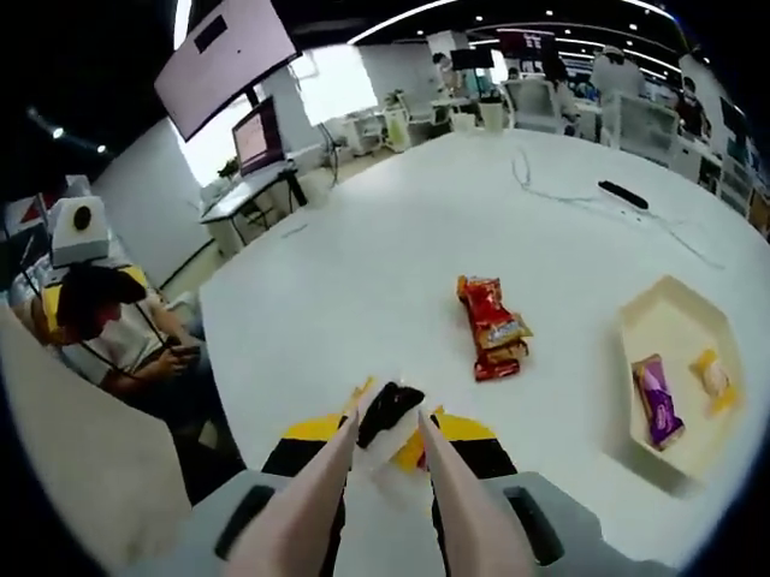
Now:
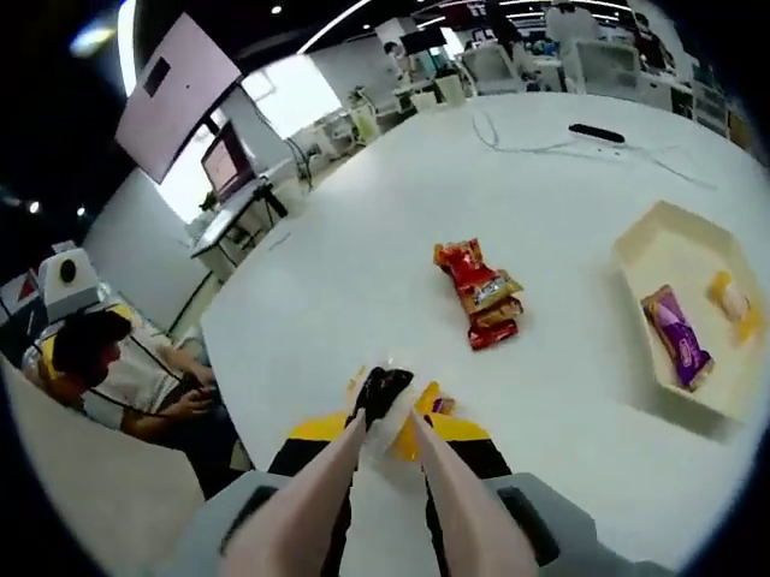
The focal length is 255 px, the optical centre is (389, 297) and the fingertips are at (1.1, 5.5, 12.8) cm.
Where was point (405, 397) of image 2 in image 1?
[413, 414]
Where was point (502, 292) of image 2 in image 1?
[514, 335]
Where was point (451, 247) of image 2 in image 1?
[476, 282]
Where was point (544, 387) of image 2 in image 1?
[534, 425]
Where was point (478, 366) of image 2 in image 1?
[479, 395]
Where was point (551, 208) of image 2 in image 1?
[568, 261]
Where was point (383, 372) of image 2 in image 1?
[396, 387]
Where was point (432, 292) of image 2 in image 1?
[446, 320]
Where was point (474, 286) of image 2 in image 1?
[491, 324]
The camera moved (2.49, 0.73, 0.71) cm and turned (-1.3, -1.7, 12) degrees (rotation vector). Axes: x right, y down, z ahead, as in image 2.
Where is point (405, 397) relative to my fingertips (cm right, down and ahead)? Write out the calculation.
In image 1: (413, 414)
Lens distortion: too large to triangulate
Estimated depth ≈ 14.1 cm
Right of the camera ≈ 0.9 cm
Down from the camera ≈ 5.9 cm
From the fingertips = (right, down, depth) − fingertips = (0.9, 5.9, 14.1) − (1.1, 5.5, 12.8) = (-0.2, 0.4, 1.3) cm
Between the fingers? maybe
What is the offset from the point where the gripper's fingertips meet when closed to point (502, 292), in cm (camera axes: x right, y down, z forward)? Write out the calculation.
In image 1: (514, 335)
Lens distortion: too large to triangulate
Estimated depth ≈ 16.3 cm
Right of the camera ≈ 7.8 cm
Down from the camera ≈ -0.3 cm
From the fingertips = (right, down, depth) − fingertips = (7.8, -0.3, 16.3) − (1.1, 5.5, 12.8) = (6.7, -5.8, 3.5) cm
Between the fingers? no
